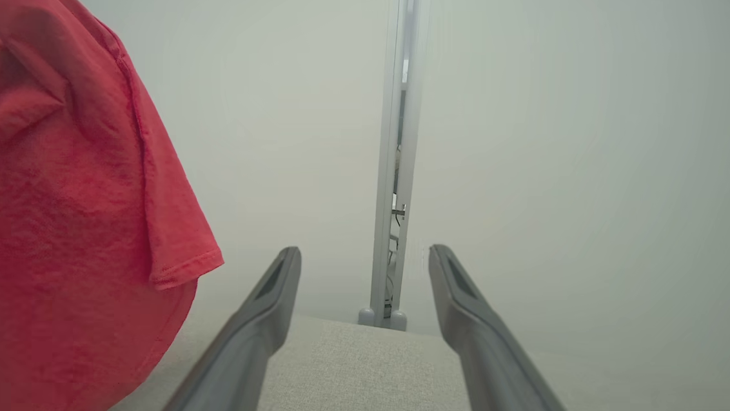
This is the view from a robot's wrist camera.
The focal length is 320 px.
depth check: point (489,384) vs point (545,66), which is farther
Point (545,66).
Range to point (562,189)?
0.624 m.
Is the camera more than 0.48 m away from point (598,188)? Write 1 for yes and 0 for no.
1
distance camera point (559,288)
0.652 m.
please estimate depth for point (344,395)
0.307 m.
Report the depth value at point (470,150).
0.654 m.
